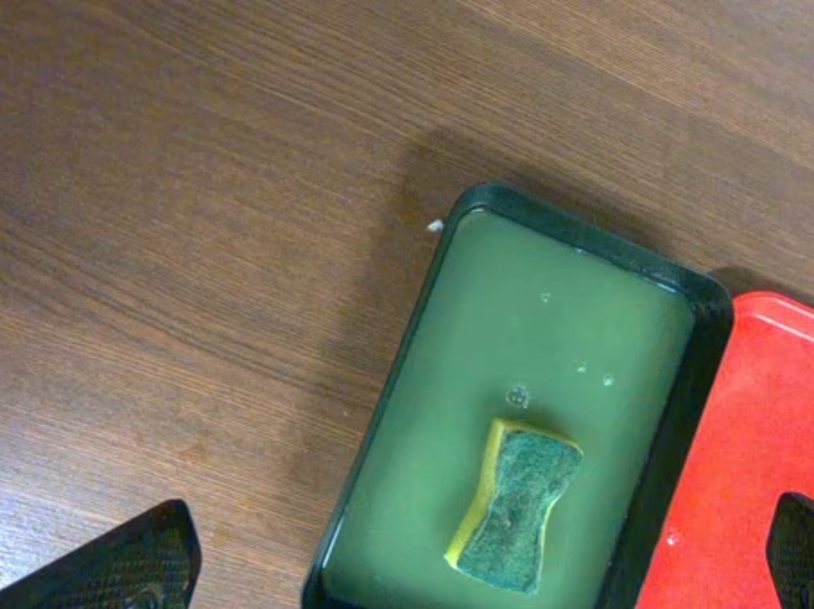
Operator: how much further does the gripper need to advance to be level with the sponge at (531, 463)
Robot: 20.2 centimeters
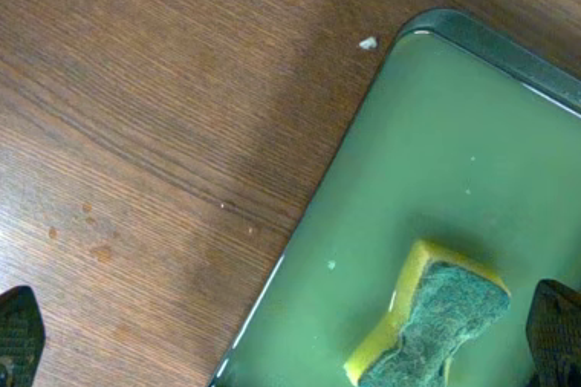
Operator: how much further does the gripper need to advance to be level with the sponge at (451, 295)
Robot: 13.2 centimeters
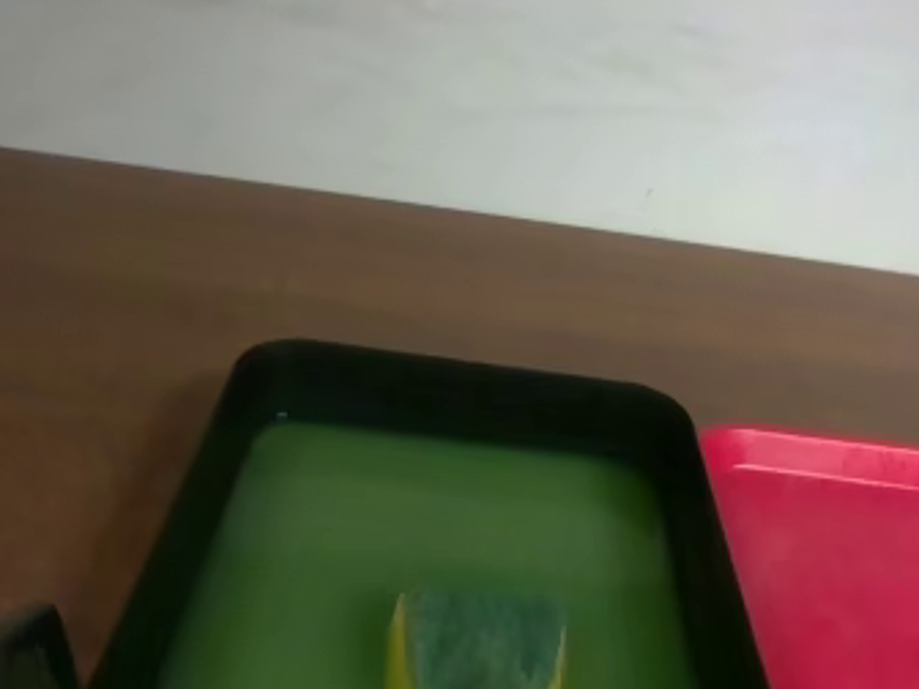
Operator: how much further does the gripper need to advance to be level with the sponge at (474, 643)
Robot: 13.0 centimeters
